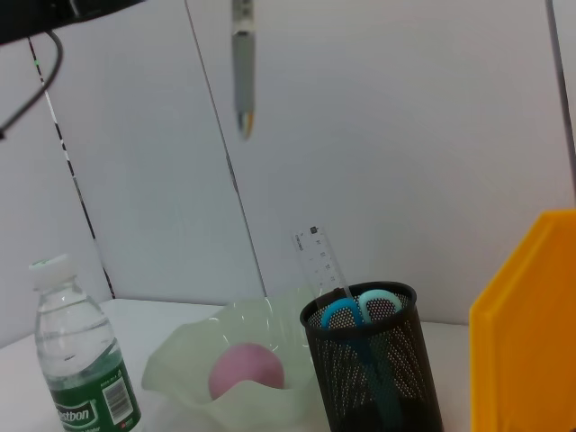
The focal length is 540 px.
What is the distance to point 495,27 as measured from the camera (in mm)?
441

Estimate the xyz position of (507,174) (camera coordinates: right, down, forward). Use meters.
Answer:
(0.183, -0.037, 0.473)

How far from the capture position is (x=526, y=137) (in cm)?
45.3

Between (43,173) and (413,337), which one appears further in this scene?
(43,173)

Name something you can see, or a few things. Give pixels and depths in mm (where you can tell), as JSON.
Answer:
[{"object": "black mesh pen holder", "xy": [369, 369]}, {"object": "peach", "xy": [245, 373], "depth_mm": 461}, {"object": "clear ruler", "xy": [319, 261]}, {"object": "bottle", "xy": [76, 360], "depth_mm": 424}, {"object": "fruit plate", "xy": [180, 382], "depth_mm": 501}]

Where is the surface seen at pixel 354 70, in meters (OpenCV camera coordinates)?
(0.059, -0.144, 0.536)

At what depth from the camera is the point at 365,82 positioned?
20.95 inches

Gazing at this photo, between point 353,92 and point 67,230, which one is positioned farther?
point 67,230

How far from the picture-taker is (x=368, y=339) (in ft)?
1.156

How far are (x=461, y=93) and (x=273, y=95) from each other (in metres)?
0.219

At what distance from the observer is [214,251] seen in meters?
0.781

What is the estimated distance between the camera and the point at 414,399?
1.230ft

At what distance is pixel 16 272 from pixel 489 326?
0.827 m

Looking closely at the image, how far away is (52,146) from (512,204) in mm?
773

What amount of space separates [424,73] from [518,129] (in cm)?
9.6

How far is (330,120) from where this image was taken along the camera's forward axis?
573 mm

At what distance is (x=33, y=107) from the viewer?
3.029 ft
